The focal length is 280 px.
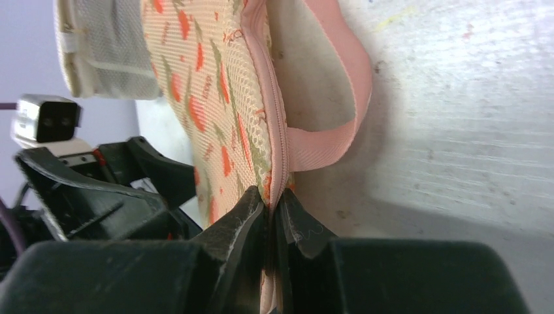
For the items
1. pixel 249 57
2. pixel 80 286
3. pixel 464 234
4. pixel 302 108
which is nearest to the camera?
pixel 80 286

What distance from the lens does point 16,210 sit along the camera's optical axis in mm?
271

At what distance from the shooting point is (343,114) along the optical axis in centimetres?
15.0

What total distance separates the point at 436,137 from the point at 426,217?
0.035m

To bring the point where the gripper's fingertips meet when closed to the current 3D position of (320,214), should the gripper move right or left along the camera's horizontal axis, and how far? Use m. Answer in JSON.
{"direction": "right", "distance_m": 0.032}

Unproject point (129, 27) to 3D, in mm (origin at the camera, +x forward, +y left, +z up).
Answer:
(383, 199, 176)

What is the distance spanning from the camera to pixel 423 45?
110 mm

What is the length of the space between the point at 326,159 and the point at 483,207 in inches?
2.42

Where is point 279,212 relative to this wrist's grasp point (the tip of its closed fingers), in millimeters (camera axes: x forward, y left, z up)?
(-39, -5, -3)

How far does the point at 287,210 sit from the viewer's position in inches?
4.14

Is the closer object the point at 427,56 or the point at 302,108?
the point at 427,56

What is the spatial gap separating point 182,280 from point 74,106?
12.90 inches

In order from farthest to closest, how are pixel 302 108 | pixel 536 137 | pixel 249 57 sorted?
1. pixel 302 108
2. pixel 249 57
3. pixel 536 137

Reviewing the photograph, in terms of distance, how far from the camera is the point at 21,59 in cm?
60.1

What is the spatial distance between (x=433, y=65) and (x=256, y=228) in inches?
3.58

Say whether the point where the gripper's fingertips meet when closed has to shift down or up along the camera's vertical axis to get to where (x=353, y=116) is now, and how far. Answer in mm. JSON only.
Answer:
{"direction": "up", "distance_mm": 39}

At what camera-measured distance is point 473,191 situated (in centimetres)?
10.3

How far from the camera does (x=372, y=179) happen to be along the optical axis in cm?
14.0

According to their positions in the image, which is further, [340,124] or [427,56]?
[340,124]

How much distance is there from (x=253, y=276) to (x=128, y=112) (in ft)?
2.457

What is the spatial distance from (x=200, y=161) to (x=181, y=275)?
21.3 centimetres

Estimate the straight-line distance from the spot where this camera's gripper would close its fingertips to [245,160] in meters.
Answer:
0.021

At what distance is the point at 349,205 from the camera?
0.512ft

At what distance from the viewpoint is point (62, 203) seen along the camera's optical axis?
8.96 inches

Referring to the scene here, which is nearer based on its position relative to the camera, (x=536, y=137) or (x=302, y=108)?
(x=536, y=137)

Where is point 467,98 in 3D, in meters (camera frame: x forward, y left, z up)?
(0.100, -0.069, 0.021)

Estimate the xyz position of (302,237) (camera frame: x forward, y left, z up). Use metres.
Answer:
(0.081, -0.008, -0.023)
